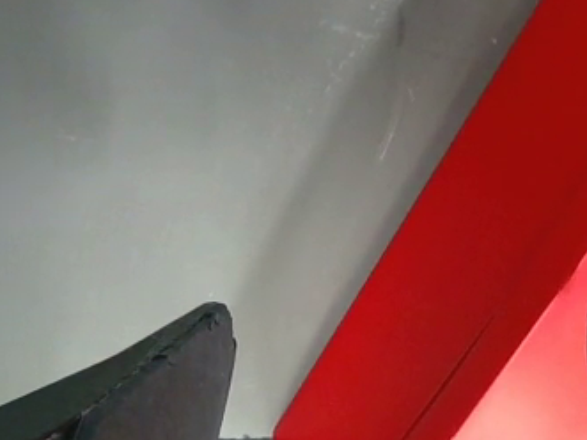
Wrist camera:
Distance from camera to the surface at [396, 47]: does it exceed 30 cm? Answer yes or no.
No.

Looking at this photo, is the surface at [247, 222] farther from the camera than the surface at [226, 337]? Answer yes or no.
Yes.

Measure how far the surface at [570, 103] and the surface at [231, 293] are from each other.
11.7 cm.

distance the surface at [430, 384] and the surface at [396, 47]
8.9 cm.

